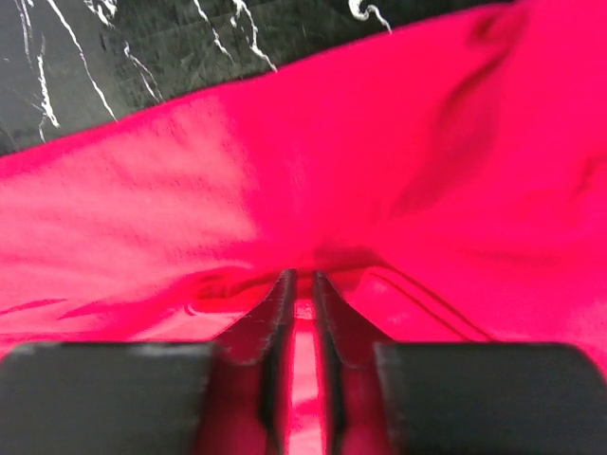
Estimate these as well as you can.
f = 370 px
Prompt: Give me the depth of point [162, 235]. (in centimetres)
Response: Close to 16.8 centimetres.

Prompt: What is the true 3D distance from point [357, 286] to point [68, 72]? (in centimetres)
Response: About 14.5 centimetres, straight-line.

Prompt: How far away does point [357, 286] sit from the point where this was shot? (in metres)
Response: Estimated at 0.159 metres.

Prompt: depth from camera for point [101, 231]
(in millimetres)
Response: The camera is 175 millimetres from point [101, 231].

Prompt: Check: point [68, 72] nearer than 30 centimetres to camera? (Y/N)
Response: Y

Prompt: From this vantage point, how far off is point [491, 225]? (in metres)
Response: It's about 0.134 metres away.

